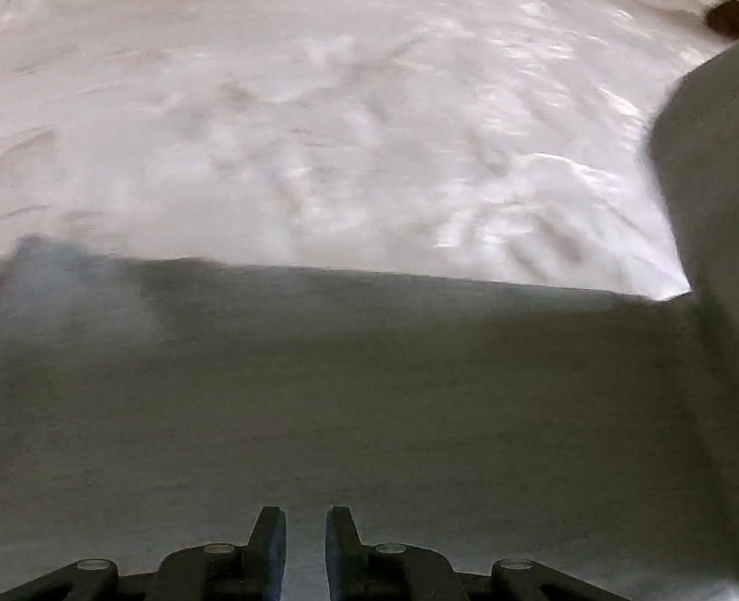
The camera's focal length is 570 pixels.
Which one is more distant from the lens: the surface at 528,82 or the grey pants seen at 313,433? The surface at 528,82
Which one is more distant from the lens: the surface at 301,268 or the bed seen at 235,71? The bed seen at 235,71
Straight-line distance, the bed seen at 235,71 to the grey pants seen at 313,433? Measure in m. 0.308 metres
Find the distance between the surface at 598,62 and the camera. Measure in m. 0.558 metres
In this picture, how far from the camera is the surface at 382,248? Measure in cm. 32.4 centimetres
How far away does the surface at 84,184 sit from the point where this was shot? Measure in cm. 32.3 centimetres
